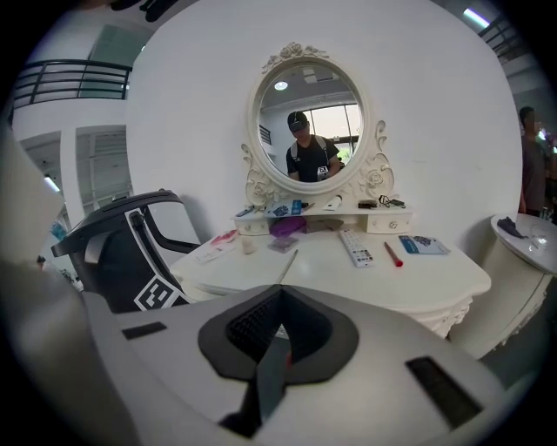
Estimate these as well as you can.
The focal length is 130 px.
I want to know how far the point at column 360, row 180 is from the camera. That's 47.0 cm.
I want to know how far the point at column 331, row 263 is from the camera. That's 32.3 cm.
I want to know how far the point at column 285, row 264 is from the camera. That's 35.1 cm.
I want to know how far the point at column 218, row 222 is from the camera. That's 78.2 cm.
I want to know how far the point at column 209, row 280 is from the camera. That's 31.9 cm.
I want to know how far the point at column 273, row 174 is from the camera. That's 56.2 cm.
